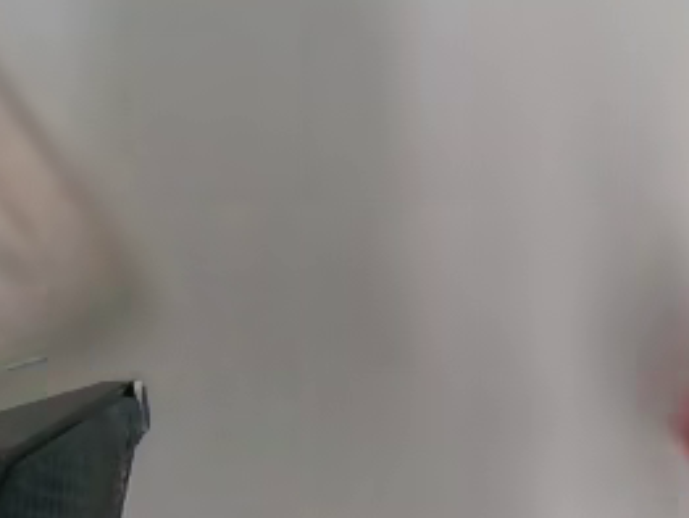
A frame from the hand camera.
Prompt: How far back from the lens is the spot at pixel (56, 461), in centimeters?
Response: Approximately 8.2 cm.

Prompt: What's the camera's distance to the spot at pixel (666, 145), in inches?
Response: The depth is 7.2 in.

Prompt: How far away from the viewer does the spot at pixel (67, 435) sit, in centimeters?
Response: It's about 8.6 cm away.

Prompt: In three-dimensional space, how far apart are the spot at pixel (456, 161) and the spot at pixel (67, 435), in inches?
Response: My estimate is 4.4 in.

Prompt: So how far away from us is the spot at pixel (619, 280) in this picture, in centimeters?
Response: 17.3 cm, roughly.

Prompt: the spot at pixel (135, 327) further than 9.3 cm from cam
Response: Yes.

